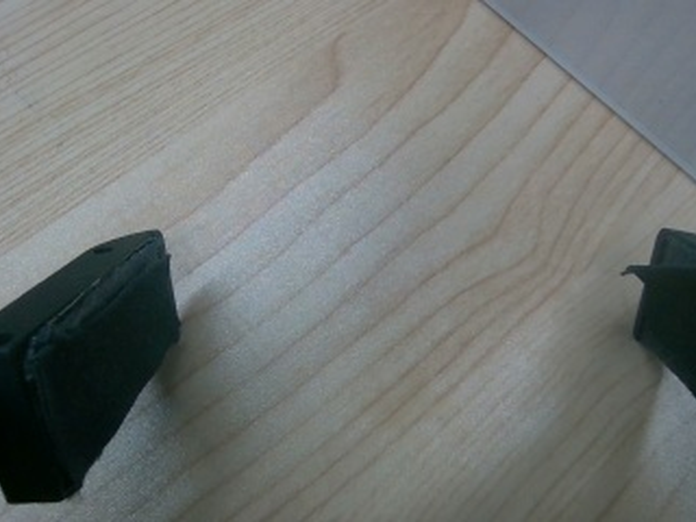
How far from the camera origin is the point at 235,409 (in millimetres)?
91

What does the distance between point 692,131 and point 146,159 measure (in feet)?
0.430

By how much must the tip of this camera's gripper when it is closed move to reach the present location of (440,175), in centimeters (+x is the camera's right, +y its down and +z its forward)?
(1.1, -1.5, 0.1)

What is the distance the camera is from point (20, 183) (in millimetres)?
112

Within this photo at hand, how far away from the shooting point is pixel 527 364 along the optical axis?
0.091 meters

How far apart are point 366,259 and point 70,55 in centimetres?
9.7

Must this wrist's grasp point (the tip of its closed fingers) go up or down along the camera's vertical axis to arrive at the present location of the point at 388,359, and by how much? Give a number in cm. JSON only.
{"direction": "down", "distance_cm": 2.4}

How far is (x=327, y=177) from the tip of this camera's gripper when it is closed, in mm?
21

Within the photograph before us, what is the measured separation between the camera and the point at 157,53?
4.93 inches

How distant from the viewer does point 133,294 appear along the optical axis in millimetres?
73

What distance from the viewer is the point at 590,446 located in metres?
0.085

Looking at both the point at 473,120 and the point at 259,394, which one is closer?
the point at 259,394

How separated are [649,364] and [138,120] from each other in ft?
0.415

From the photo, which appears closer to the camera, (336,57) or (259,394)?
(259,394)

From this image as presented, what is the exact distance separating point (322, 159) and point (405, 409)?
0.059 m

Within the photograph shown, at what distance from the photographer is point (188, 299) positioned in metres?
0.100

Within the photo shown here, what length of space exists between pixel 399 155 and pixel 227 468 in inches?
2.96

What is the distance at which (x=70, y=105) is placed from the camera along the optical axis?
4.73 inches

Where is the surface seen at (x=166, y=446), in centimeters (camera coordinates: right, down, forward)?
(-3.4, 3.5, 8.9)

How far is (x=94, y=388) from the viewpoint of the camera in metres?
0.064

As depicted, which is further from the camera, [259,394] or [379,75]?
[379,75]

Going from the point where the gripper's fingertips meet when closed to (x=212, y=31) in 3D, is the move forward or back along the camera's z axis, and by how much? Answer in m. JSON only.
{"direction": "forward", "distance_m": 0.020}

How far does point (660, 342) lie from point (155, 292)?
0.287ft

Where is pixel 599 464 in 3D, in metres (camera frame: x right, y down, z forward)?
(0.046, 0.037, 0.084)

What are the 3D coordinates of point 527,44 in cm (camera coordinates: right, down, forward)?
(4.7, -5.7, 12.2)
